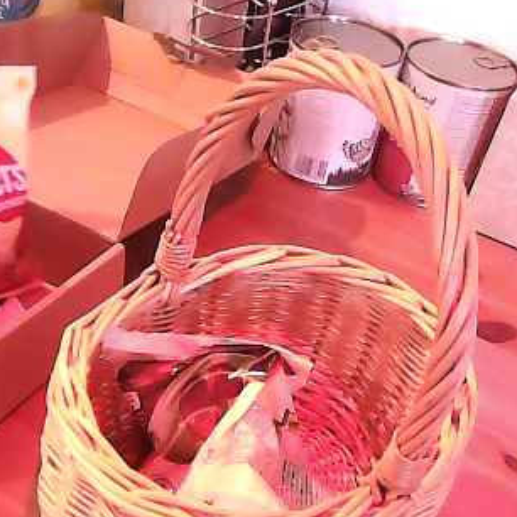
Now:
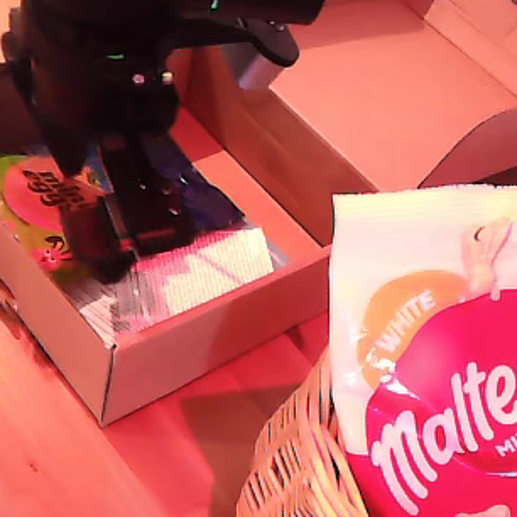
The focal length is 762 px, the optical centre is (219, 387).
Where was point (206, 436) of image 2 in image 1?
[9, 477]
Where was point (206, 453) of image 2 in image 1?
[13, 491]
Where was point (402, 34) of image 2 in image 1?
[93, 109]
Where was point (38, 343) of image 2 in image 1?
out of view
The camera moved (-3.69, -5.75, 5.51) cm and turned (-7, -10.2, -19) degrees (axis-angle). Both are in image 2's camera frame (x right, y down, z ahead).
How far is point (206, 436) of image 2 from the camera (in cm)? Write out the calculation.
Same point in image 1: (9, 477)
Lens distortion: small
With the camera's turn undone = (9, 477) rotated by (7, 10.2, 19) degrees = (146, 335)
Disparity in y = 335 - 436 = -101 px
Pixels from centre = 335 - 387 = -52 px
Depth = (focal length · move down - pixels from centre · move ahead) / disparity = (762 · (-5.75) - (-52) · 5.51) / (-101) = (-4381.5 - (-286.52)) / (-101) = -4094.98 / (-101) = 40.5 cm
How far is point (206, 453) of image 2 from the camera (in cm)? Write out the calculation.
Same point in image 1: (13, 491)
Lens distortion: small
With the camera's turn undone = (13, 491) rotated by (7, 10.2, 19) degrees = (145, 349)
Disparity in y = 349 - 453 = -104 px
Pixels from centre = 349 - 387 = -38 px
Depth = (focal length · move down - pixels from centre · move ahead) / disparity = (762 · (-5.75) - (-38) · 5.51) / (-104) = (-4381.5 - (-209.38)) / (-104) = -4172.12 / (-104) = 40.1 cm
